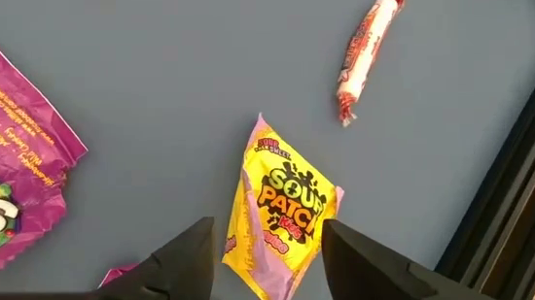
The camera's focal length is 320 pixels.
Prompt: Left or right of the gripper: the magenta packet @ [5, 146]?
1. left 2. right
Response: 1

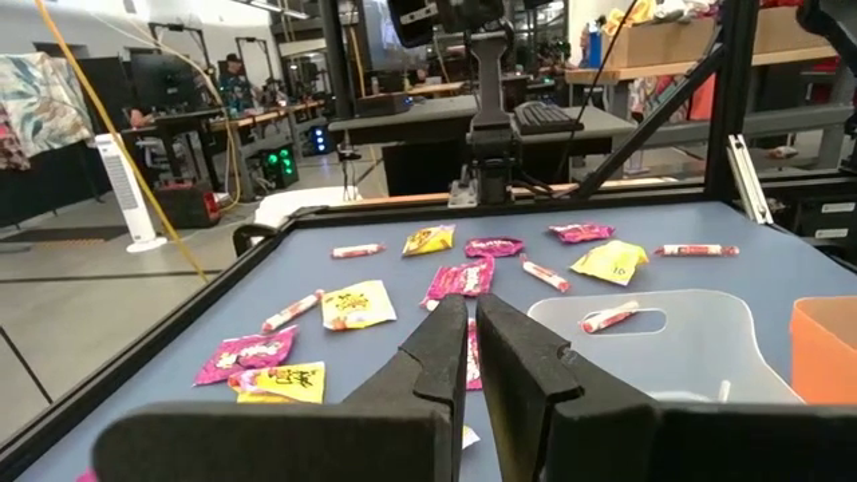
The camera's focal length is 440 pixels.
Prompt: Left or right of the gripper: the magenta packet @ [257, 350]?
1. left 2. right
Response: 1

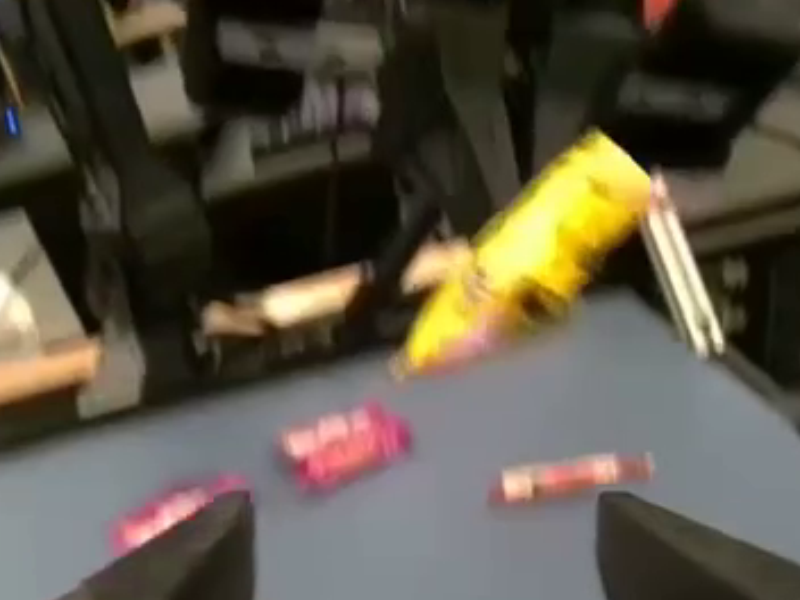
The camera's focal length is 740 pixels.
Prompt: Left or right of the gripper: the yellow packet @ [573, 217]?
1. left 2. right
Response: 2

